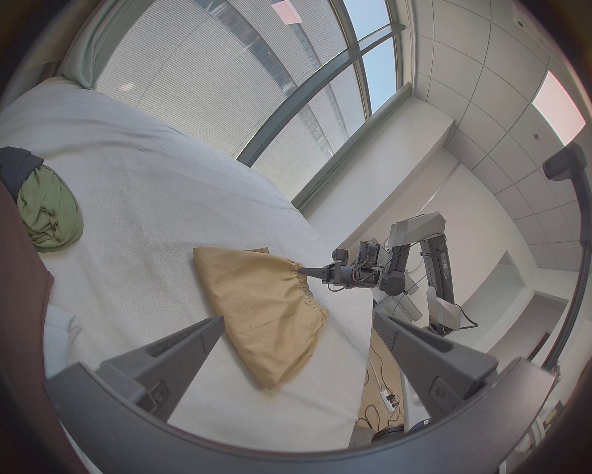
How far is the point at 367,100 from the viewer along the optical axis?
1.568 m

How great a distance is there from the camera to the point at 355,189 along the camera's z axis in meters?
1.972

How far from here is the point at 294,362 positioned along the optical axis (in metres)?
0.207

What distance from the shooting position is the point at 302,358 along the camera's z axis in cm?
25.0

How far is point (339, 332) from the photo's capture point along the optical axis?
1.362 feet

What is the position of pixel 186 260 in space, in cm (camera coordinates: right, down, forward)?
(-18.7, 4.0, 24.1)

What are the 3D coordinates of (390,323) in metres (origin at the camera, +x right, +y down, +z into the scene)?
(0.047, 0.043, 0.067)

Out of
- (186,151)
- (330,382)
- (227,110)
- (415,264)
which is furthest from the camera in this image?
(415,264)

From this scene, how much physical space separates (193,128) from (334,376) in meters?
1.504

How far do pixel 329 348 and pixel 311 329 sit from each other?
11.0 centimetres

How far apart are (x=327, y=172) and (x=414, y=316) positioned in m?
2.382

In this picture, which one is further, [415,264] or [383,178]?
[415,264]

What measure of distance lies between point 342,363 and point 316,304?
164 millimetres

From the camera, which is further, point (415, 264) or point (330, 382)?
point (415, 264)

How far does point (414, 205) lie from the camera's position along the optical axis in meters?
2.234

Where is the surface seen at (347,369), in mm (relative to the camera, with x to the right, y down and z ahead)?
(123, 317, 306)

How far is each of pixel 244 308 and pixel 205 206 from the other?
310 millimetres

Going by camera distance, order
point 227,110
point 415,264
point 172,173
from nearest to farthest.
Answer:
point 172,173 < point 227,110 < point 415,264

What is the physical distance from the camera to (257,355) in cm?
18.1

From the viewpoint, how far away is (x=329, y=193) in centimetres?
210.1

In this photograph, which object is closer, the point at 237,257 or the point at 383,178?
the point at 237,257

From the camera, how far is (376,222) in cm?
247.3

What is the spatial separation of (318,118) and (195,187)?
1.599 meters
